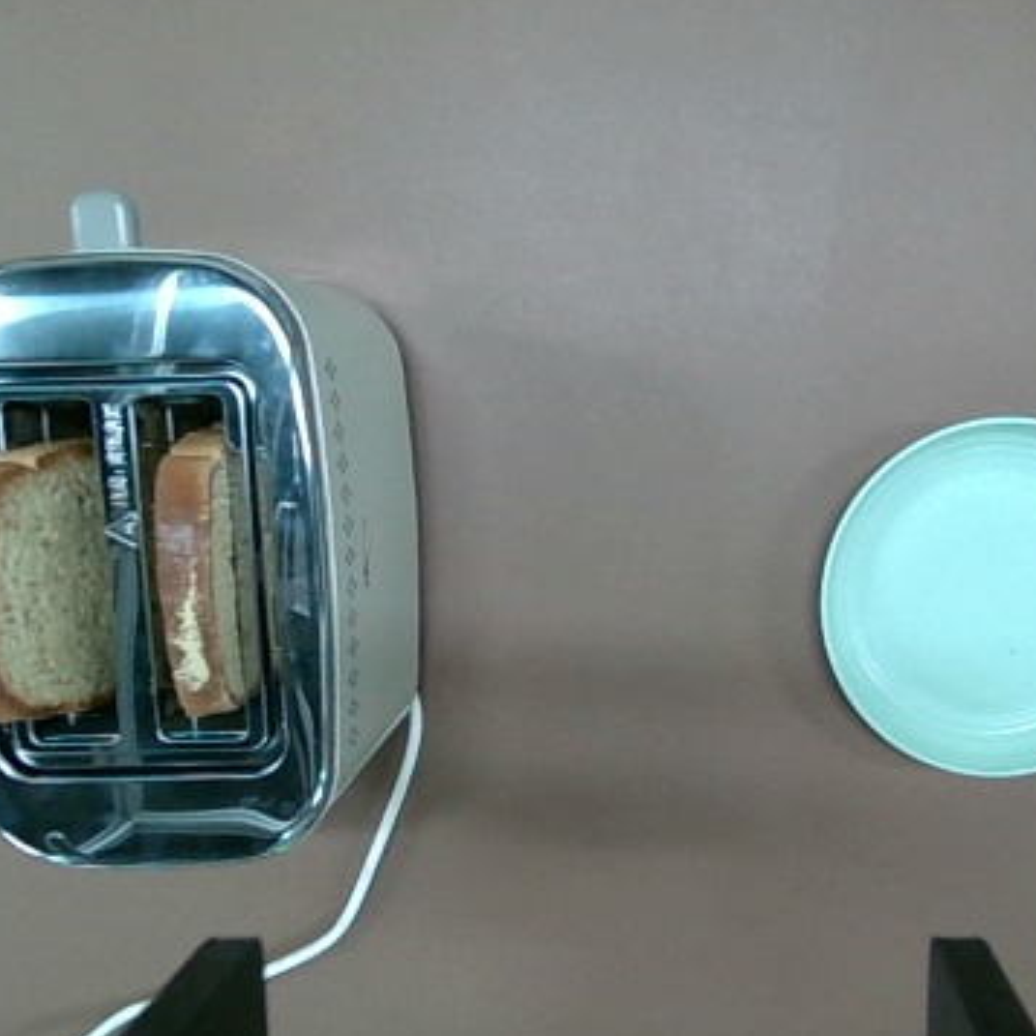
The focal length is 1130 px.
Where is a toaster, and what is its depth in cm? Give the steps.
Location: (117, 343)
Endpoints: (160, 250), (199, 861)
Span in the image = sqrt((199 - 160)^2 + (861 - 250)^2) = 612 px
Actual span: about 24.6 cm
Distance = focal length * actual span / span in the image = 1130 * 24.6 / 612 = 45.4 cm
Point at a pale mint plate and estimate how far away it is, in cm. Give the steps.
Location: (1005, 561)
Endpoints: (1002, 419), (1002, 776)
Span in the image = 776 - 419 = 357 px
Actual span: about 19.9 cm
Distance = focal length * actual span / span in the image = 1130 * 19.9 / 357 = 63.0 cm
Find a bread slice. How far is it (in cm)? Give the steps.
Location: (18, 578)
Endpoints: (4, 452), (35, 718)
Span in the image = sqrt((35 - 4)^2 + (718 - 452)^2) = 268 px
Actual span: about 10.1 cm
Distance = focal length * actual span / span in the image = 1130 * 10.1 / 268 = 42.6 cm
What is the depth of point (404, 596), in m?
0.582
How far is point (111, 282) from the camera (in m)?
0.430
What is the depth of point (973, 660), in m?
0.631
